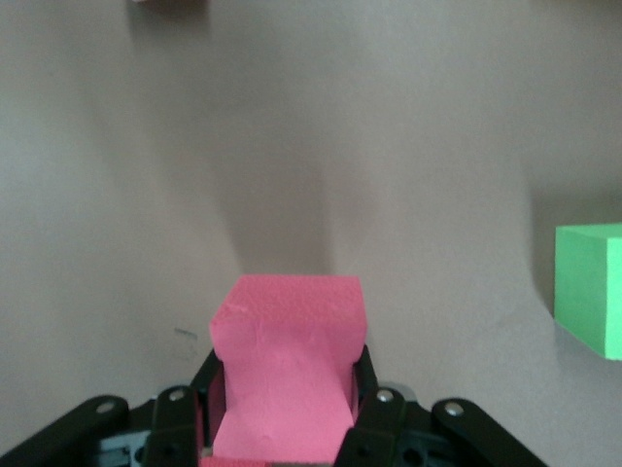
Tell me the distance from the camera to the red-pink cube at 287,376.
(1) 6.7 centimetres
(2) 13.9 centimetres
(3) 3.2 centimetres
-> 2
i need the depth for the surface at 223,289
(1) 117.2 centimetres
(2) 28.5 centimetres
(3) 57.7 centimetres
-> 2
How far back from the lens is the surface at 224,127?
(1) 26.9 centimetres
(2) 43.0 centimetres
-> 1
